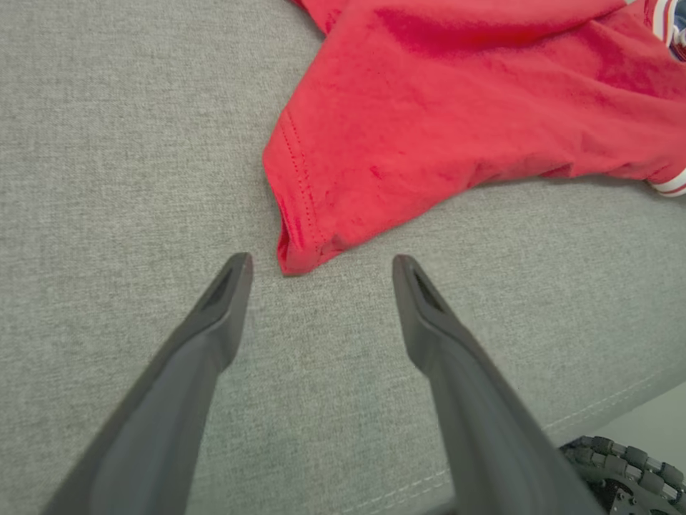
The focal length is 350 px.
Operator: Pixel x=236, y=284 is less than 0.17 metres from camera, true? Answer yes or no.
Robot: Yes
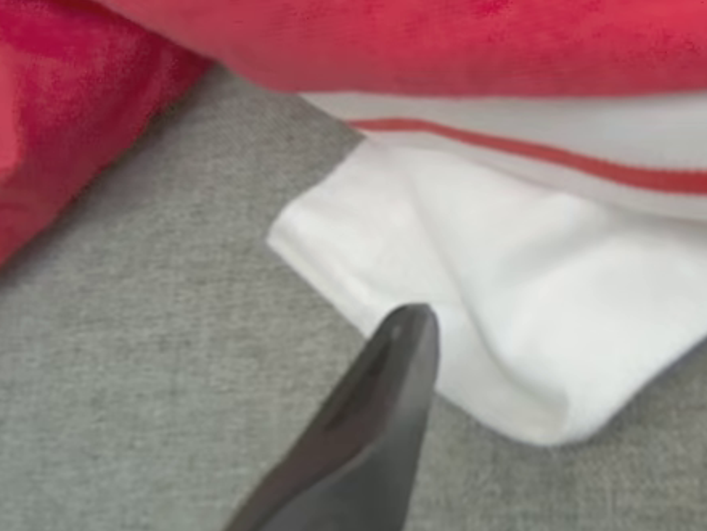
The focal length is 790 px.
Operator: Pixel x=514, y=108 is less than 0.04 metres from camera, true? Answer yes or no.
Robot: No
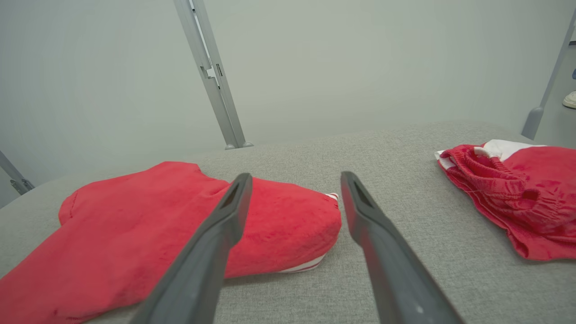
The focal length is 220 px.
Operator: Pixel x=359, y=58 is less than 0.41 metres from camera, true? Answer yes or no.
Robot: No
